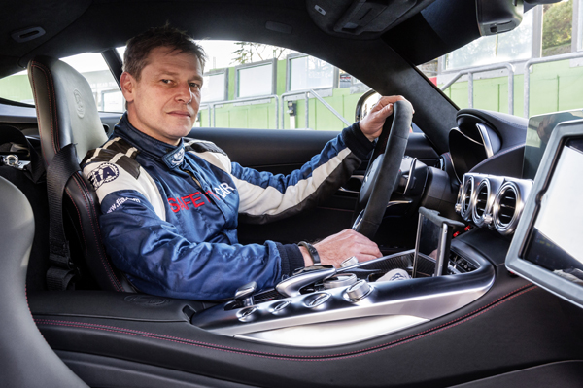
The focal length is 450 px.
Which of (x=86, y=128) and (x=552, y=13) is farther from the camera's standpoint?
(x=552, y=13)

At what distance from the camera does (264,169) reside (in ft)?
6.77

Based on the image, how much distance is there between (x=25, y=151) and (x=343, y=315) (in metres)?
0.90

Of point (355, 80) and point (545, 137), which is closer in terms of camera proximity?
point (545, 137)

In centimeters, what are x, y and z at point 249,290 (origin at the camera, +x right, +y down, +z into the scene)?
(-8, 19, 88)

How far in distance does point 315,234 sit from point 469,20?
37.8 inches

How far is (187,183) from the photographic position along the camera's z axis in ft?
4.31

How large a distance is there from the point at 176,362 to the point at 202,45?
3.36ft

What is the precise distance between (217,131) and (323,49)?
0.73 m

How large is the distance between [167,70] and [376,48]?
72 centimetres

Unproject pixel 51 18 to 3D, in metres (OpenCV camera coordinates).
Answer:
(-0.69, -0.51, 1.30)

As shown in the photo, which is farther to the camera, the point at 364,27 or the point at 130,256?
the point at 364,27

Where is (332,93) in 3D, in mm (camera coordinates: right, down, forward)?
(360, -872, 3900)

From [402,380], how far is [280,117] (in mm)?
4788

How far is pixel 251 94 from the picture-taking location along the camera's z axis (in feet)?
19.2

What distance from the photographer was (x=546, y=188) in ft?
1.72

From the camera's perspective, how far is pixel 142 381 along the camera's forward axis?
32.7 inches

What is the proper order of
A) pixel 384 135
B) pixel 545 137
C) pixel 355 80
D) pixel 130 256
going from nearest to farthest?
1. pixel 545 137
2. pixel 130 256
3. pixel 384 135
4. pixel 355 80

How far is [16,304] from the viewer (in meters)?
0.72

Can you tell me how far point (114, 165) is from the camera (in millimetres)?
1102

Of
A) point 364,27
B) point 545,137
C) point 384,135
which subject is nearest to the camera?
point 545,137

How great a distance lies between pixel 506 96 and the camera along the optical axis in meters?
3.50

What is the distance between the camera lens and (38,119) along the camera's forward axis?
1100mm
